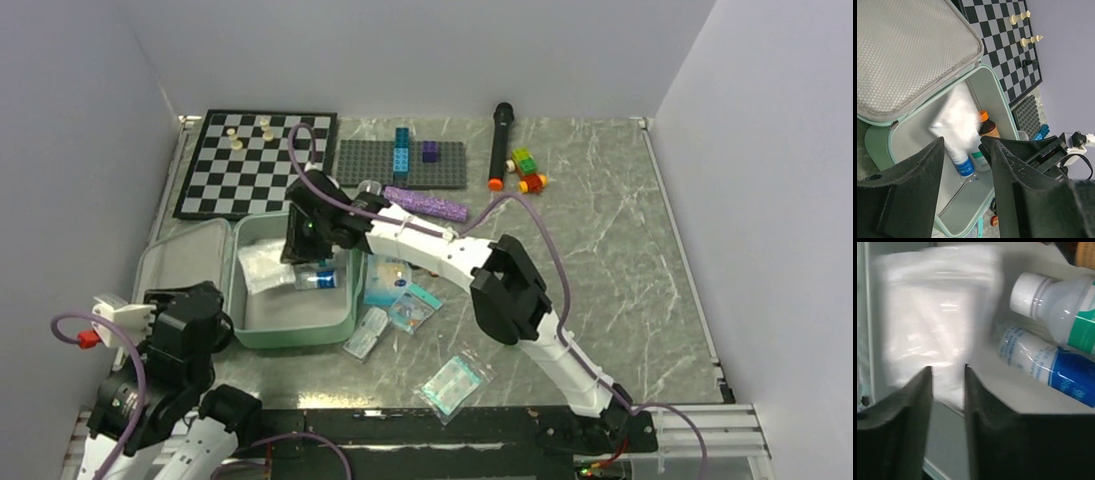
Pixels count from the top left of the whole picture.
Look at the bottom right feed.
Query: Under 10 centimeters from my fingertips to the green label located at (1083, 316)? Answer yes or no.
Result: Yes
